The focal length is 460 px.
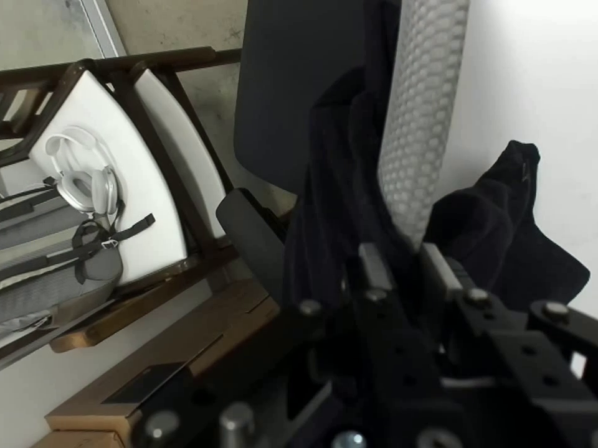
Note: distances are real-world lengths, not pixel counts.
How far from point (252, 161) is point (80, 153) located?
378mm

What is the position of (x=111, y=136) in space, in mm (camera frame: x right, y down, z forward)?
(-366, -172, 910)

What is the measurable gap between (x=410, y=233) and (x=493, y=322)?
0.047 m

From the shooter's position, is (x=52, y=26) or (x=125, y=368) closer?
(x=125, y=368)

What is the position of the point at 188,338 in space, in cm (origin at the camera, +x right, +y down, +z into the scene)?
(-27.8, 28.9, 116.3)

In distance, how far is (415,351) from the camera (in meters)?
0.097

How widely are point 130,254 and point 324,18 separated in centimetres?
63.8

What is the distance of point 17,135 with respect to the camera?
105.8 cm

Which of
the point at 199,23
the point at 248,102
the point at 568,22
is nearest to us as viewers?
the point at 568,22

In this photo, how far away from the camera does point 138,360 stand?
1.145 m

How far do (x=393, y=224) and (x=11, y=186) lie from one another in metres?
1.176

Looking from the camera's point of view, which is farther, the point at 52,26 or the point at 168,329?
the point at 52,26

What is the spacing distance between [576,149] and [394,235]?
0.331 meters

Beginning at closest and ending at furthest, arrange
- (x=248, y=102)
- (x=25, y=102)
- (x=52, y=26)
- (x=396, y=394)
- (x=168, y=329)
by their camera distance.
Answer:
1. (x=396, y=394)
2. (x=248, y=102)
3. (x=25, y=102)
4. (x=168, y=329)
5. (x=52, y=26)

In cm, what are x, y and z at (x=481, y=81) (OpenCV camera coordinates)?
(17.1, -13.4, 42.3)

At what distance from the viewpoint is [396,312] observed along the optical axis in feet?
0.394

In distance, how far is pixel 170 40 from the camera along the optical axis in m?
1.570

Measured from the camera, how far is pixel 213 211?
103.2cm

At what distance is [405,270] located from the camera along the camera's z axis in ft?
0.517

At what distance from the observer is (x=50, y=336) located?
1.053m

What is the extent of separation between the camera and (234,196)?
758 millimetres

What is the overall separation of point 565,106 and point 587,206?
0.094 metres

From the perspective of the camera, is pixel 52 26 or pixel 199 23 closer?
pixel 199 23
